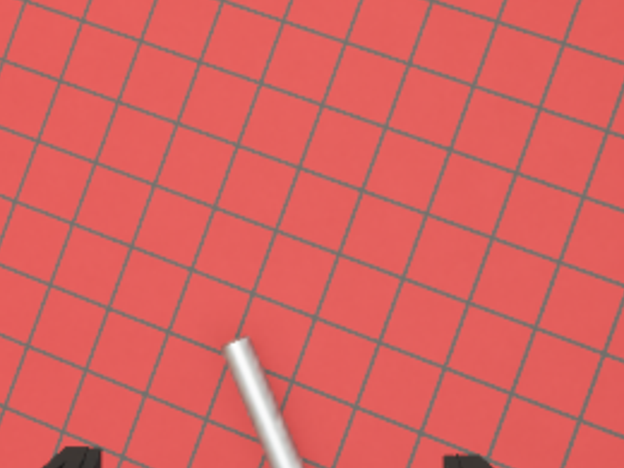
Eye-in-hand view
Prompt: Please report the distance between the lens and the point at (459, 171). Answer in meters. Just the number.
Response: 0.326

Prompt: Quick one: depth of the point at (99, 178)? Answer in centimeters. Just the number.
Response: 33.7

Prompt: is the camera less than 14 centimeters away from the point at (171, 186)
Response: No

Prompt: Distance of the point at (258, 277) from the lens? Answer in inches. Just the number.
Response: 13.0

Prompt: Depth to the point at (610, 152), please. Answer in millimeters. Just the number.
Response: 322

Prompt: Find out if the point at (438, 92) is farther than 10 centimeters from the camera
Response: Yes

